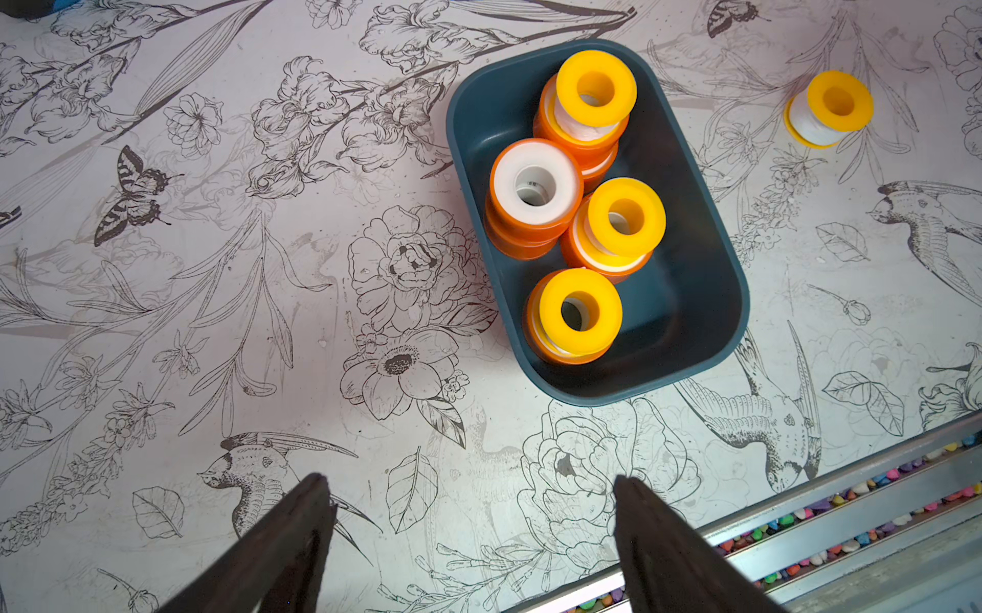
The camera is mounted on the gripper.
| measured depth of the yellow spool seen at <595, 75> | 10.1 inches |
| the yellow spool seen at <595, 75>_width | 2.3 inches |
